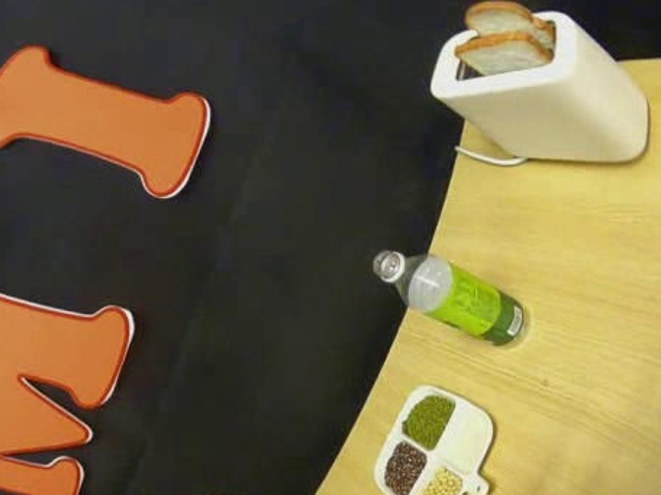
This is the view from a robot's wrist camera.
depth reading for the surface at (192, 361) (inches)	23.3
distance from camera to the surface at (228, 212) (inches)	24.1
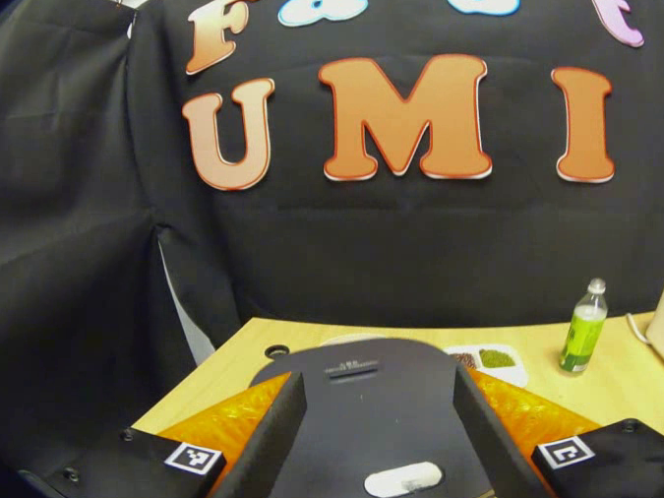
depth reading for the surface at (159, 94) (inches)	31.5
distance from camera to the surface at (217, 397) (inches)	20.3
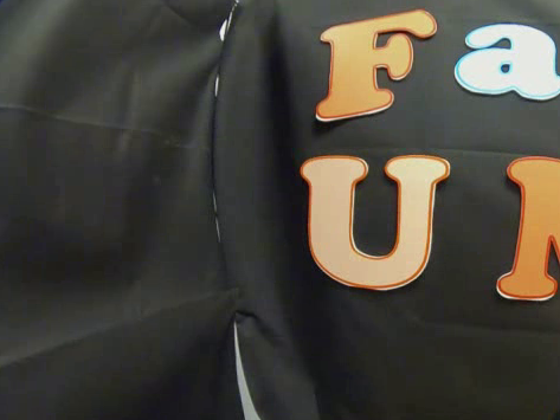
depth reading for the surface at (373, 116) (inches)	30.9
distance from camera to the surface at (529, 314) (inches)	22.8
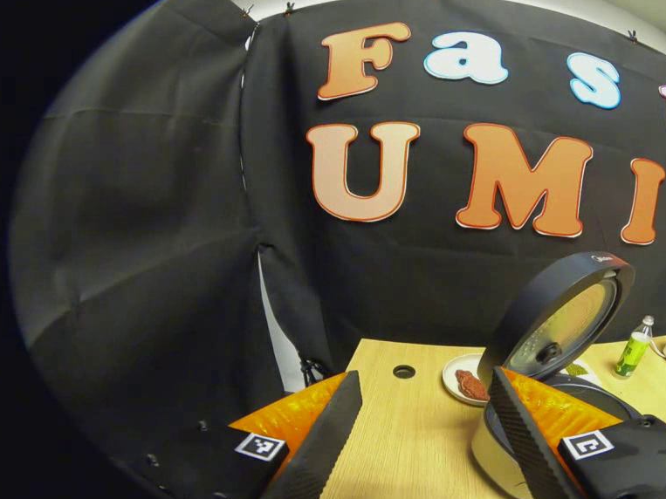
depth reading for the rice cooker at (552, 373) (inches)	11.6
distance from camera to the surface at (243, 276) (inches)	34.2
